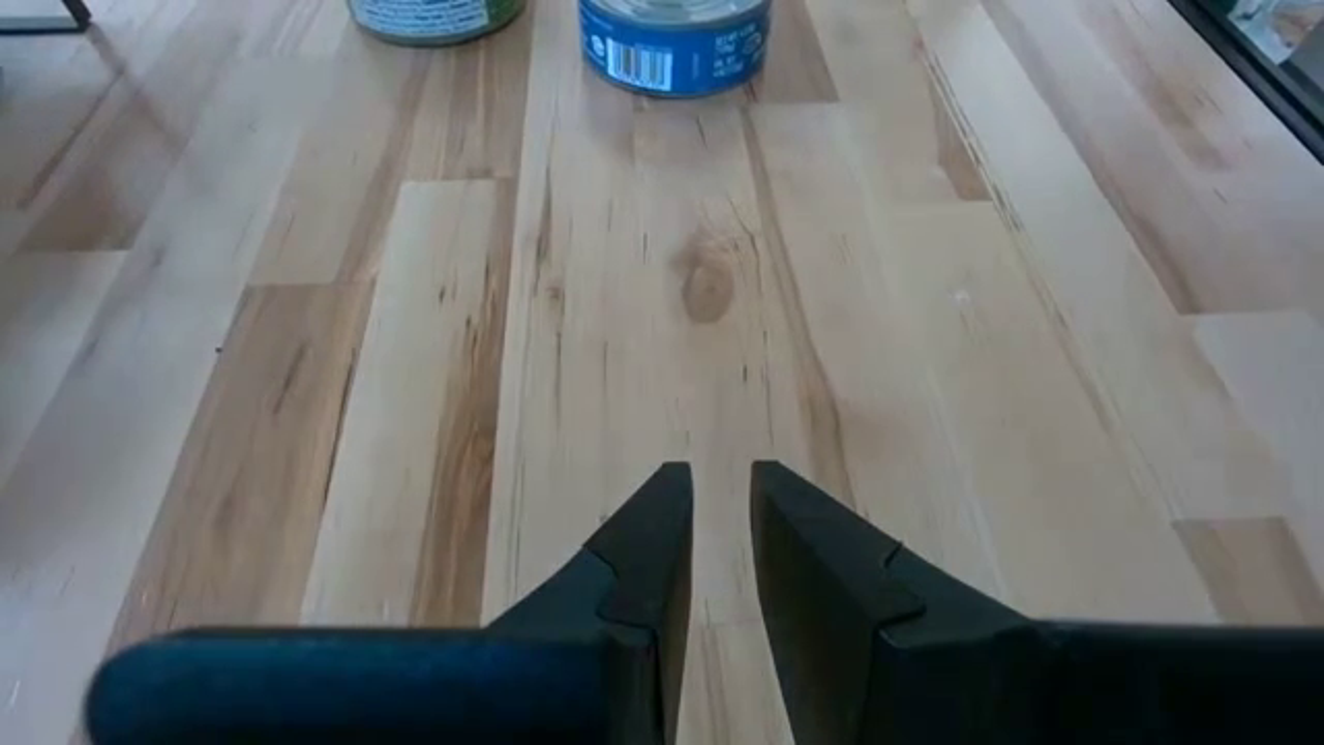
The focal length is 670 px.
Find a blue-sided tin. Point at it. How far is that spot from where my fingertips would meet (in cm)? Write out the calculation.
Where the fingertips would meet: pixel (728, 496), depth: about 11.0 cm
Blue-sided tin: pixel (673, 48), depth: about 26.3 cm
Forward = object depth - fingertip depth = 26.3 - 11.0 = 15.3 cm
Right of the fingertips: about -0.7 cm
Down from the fingertips: about -14.9 cm
Distance = sqrt(forward^2 + right^2 + down^2) = sqrt(15.3^2 + (-0.7)^2 + (-14.9)^2) = 21.4 cm
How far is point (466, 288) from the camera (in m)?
0.220
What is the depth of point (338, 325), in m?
0.211
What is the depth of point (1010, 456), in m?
0.188
